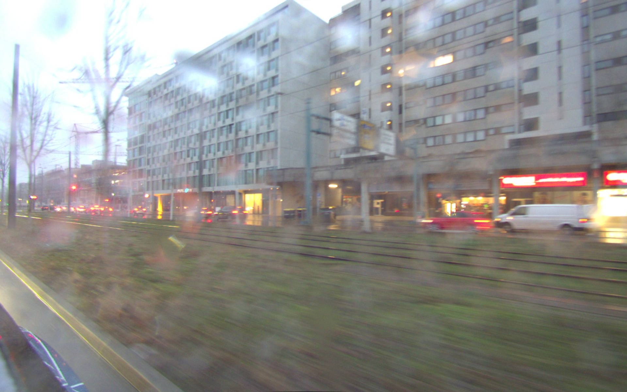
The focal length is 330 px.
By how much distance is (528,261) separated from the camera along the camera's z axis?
808 cm

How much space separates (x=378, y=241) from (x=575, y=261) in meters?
5.93

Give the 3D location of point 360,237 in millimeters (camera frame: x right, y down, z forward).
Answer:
(2343, 1847, 14653)

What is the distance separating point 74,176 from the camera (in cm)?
4938

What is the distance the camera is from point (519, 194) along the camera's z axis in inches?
1460

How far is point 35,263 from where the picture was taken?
24.3 feet

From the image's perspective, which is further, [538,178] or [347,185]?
[347,185]

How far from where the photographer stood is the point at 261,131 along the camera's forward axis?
5318 centimetres

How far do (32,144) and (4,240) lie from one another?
4.45m

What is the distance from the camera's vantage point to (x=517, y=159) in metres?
28.2

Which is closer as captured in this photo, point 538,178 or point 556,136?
point 538,178

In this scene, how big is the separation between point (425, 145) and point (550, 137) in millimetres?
15855

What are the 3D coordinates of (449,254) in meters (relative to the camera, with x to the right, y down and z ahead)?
(3.90, 1.62, 9.03)

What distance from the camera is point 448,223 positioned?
21151 millimetres

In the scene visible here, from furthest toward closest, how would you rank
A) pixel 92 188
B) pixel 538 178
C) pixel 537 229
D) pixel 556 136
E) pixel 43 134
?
pixel 92 188
pixel 556 136
pixel 538 178
pixel 537 229
pixel 43 134

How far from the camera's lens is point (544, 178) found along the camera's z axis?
28132 millimetres

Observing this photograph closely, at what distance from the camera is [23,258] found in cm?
813

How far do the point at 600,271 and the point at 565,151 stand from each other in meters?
24.4

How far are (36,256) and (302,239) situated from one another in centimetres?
835

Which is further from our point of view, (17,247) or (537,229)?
(537,229)

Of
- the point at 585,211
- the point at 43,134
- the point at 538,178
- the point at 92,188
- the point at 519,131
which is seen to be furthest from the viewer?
the point at 92,188

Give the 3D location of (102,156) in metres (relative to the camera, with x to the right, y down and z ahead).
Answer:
(-4.85, -0.88, 7.67)

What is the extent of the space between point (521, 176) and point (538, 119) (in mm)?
11297
